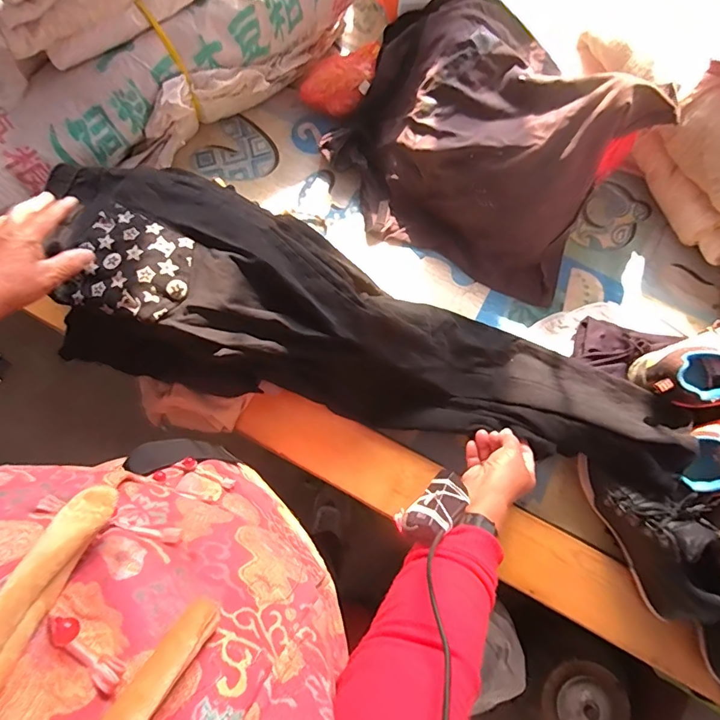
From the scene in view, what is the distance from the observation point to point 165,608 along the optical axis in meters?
0.24

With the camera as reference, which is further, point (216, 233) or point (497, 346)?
point (497, 346)

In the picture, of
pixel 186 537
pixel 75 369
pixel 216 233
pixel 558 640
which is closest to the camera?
pixel 186 537

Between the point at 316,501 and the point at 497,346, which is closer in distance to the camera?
the point at 497,346

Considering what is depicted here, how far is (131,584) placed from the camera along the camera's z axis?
0.818 ft

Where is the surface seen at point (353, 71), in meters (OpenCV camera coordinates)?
(-0.010, -0.466, 0.756)

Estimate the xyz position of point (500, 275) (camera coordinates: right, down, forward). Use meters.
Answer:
(0.225, -0.136, 0.751)

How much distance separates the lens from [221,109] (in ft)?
2.55

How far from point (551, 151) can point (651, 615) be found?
0.63 metres

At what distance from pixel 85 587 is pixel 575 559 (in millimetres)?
594

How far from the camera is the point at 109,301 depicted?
527 millimetres

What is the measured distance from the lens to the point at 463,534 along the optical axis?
1.444 ft

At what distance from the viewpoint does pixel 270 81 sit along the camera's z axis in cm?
78.5

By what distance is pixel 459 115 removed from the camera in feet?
2.34

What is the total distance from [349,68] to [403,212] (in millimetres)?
242

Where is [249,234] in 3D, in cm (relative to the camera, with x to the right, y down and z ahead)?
(-12.8, -14.6, 54.3)

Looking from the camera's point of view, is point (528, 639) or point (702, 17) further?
point (528, 639)

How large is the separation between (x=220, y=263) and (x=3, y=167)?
393 mm

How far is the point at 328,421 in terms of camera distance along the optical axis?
2.132ft

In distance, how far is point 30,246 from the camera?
462mm

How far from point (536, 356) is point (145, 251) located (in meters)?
0.53

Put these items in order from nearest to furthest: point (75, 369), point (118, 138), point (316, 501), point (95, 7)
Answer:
point (95, 7) < point (118, 138) < point (316, 501) < point (75, 369)

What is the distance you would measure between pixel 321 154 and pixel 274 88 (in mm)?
138
